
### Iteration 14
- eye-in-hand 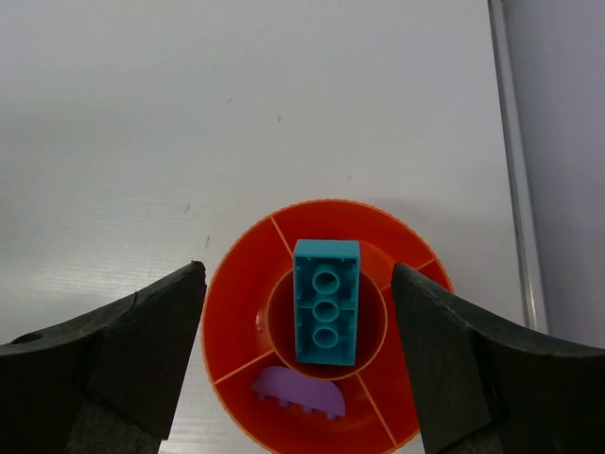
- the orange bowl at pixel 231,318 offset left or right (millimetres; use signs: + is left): 45

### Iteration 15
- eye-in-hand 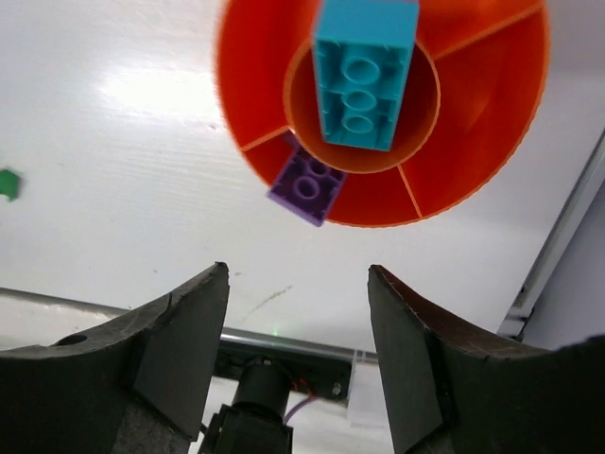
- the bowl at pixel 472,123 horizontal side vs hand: right
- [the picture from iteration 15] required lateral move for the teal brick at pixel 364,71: right

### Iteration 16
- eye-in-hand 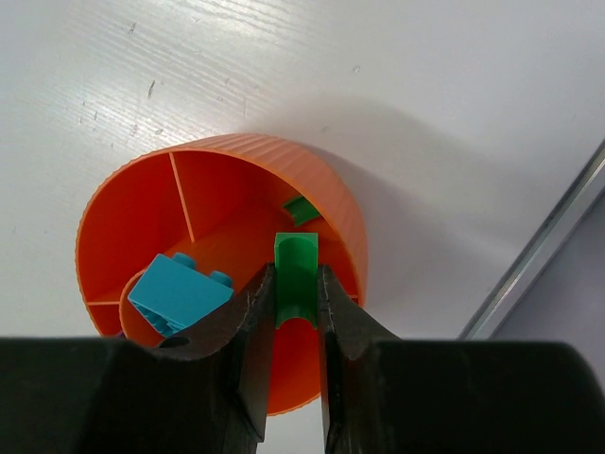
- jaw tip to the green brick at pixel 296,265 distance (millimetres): 9
